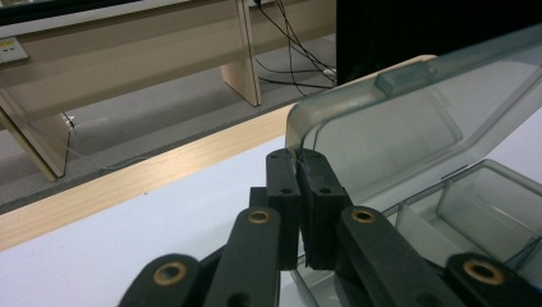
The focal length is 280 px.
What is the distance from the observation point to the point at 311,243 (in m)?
0.081

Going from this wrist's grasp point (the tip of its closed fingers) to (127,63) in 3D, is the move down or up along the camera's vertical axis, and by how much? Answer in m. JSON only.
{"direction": "up", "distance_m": 0.440}

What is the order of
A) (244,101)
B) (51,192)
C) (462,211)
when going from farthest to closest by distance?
(244,101) → (51,192) → (462,211)

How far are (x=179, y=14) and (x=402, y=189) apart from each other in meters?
1.411

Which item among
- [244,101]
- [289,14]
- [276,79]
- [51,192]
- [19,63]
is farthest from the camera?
[276,79]

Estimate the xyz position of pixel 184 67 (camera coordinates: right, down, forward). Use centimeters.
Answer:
(-45.6, -45.8, 146.7)

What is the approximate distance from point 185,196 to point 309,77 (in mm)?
1853

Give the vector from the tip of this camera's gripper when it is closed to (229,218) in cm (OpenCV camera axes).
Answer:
(-4.9, 5.4, 15.3)

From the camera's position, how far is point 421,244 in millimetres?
202

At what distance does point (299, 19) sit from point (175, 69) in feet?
2.513

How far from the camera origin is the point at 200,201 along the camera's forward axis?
0.943 feet

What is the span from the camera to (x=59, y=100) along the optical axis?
49.63 inches

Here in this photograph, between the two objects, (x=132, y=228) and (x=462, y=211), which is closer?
(x=462, y=211)

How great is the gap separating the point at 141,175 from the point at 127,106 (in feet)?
6.112

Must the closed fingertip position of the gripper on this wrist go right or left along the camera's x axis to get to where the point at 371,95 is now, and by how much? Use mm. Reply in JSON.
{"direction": "right", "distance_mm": 26}

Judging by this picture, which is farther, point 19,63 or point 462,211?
point 19,63

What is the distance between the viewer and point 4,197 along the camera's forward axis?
1306 millimetres

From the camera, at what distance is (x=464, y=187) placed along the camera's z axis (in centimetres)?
23.5

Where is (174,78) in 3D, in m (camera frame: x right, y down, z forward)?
(-0.512, -0.399, 1.473)

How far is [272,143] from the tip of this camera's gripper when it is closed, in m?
0.241

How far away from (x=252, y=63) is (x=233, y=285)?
1669 mm

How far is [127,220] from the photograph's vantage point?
0.908 feet

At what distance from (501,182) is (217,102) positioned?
1.793 meters

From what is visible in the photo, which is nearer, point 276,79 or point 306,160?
point 306,160

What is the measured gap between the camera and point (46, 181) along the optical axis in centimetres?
137.7

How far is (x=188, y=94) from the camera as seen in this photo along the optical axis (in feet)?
6.729

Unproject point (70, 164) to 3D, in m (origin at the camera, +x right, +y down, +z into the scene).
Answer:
(-1.069, 0.057, 1.473)
